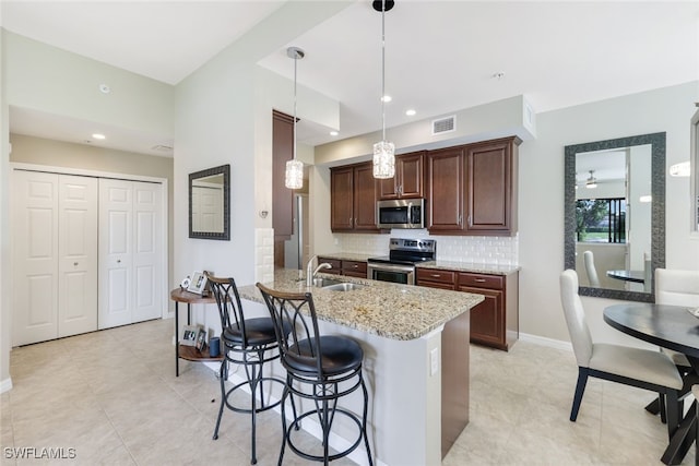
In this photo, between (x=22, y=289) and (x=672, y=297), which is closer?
(x=672, y=297)

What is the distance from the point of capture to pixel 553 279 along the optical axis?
3721 mm

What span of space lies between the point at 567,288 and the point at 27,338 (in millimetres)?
5775

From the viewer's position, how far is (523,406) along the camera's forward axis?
2.49 meters

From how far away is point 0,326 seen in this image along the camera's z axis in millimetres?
2684

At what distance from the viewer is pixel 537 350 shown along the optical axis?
359 cm

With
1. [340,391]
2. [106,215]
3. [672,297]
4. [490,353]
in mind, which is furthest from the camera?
[106,215]

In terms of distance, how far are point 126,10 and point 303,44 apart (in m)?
1.41

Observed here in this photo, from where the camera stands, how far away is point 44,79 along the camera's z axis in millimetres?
2896

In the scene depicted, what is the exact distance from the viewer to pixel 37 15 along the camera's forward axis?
99.3 inches

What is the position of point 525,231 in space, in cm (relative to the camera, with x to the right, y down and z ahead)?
(218, -1, 388)

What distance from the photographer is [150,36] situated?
2.77 metres

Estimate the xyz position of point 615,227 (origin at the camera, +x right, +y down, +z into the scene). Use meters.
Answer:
(2.84, -0.06, 3.35)

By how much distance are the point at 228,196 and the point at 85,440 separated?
202 centimetres

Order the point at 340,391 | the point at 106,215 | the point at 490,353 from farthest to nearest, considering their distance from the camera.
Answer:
the point at 106,215
the point at 490,353
the point at 340,391

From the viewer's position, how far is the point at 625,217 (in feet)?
10.8

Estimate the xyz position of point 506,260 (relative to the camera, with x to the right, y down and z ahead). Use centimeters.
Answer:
(201, 35, 401)

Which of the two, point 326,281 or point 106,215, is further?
point 106,215

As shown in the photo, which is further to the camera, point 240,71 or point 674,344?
point 240,71

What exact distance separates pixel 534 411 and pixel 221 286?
257 centimetres

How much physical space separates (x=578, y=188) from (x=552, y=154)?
19.5 inches

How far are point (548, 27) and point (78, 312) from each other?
19.4 feet

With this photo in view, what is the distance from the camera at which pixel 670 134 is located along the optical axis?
307 centimetres
